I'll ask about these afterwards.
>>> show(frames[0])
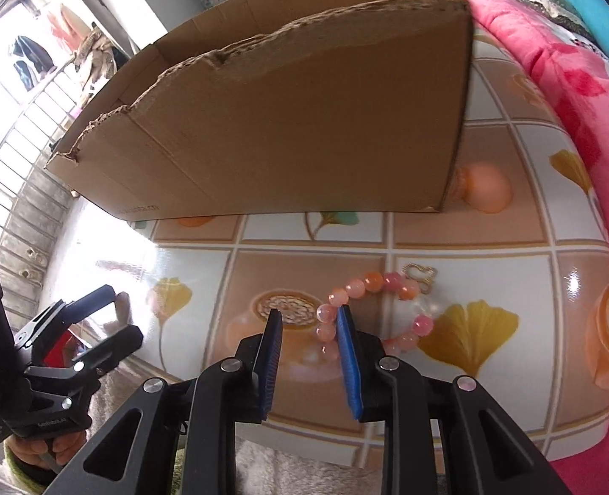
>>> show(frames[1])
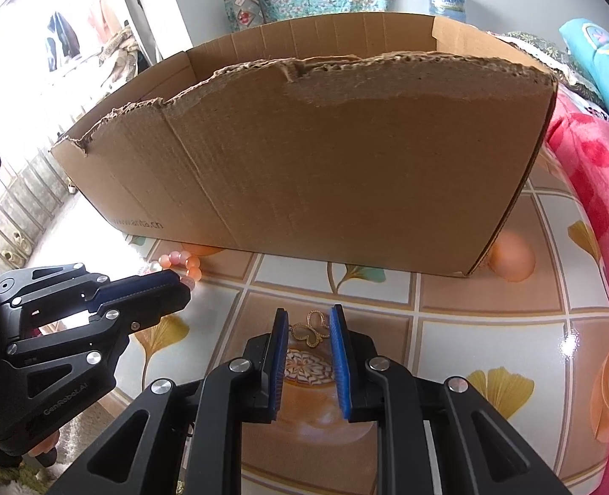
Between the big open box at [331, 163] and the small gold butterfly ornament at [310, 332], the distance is 3.3 inches.
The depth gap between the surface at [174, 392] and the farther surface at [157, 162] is 1.7 inches.
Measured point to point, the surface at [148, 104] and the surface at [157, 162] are 1.4 inches apart.
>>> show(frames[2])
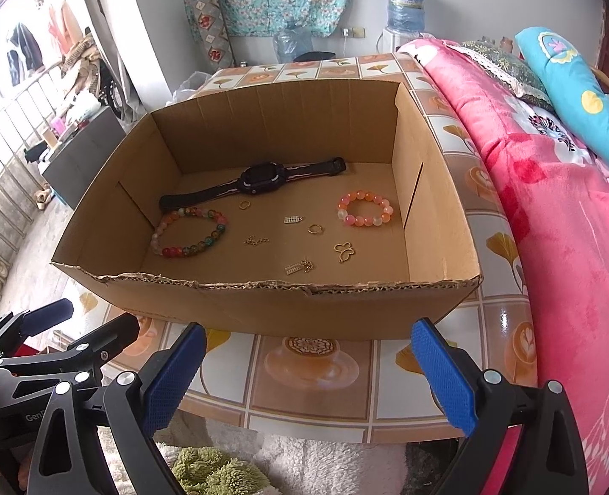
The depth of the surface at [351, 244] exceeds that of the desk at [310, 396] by 2.7 inches.
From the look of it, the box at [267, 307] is 5.4 inches from the camera.
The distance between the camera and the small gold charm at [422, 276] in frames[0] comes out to 4.8 inches.
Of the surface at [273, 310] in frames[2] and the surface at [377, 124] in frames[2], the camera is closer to the surface at [273, 310] in frames[2].
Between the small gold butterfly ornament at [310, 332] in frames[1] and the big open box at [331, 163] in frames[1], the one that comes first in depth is the big open box.
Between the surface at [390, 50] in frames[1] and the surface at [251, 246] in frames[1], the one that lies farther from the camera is the surface at [390, 50] in frames[1].
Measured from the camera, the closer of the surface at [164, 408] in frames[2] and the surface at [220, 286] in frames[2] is the surface at [164, 408] in frames[2].
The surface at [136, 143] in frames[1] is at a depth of 3.9 inches.
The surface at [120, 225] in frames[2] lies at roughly 9.1 inches from the camera.
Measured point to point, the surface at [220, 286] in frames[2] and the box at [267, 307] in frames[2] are 1.2 inches apart.
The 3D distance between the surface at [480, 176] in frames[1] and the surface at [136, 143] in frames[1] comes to 5.8 inches.
